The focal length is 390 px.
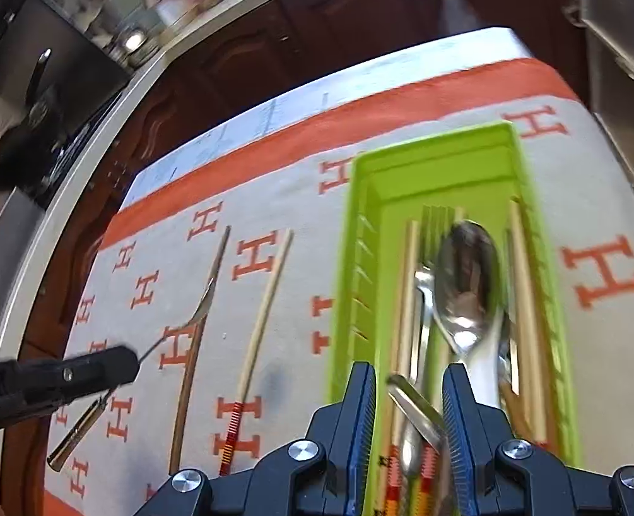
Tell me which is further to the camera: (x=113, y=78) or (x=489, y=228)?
(x=113, y=78)

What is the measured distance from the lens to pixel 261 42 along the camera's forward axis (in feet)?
2.992

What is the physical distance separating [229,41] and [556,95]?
89.4 cm

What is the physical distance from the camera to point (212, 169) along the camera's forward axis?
0.493m

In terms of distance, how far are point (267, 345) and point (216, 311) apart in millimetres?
77

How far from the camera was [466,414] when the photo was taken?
0.281ft

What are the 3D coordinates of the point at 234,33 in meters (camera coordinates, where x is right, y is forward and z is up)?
(-0.249, 0.892, 0.588)

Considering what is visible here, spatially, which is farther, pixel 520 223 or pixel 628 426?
pixel 520 223

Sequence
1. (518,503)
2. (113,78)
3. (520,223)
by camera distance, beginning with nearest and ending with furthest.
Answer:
(518,503), (520,223), (113,78)

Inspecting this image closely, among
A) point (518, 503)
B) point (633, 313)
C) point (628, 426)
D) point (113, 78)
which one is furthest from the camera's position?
point (113, 78)

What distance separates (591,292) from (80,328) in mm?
600

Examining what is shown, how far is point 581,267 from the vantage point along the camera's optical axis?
0.190 m

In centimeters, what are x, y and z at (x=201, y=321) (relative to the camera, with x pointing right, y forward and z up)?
(-10.7, 33.8, -5.5)

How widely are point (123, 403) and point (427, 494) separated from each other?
12.45 inches

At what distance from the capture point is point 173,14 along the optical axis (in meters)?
1.044

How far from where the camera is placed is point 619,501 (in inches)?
1.82

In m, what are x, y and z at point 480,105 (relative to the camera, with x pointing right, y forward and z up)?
(0.142, 0.311, 0.143)

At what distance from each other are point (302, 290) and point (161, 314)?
18.1 cm

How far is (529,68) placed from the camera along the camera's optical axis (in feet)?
1.023

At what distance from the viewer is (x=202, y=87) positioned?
1.031 meters

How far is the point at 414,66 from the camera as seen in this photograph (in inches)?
16.19

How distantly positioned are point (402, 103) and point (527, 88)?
12.6 centimetres

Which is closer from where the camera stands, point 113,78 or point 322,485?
point 322,485
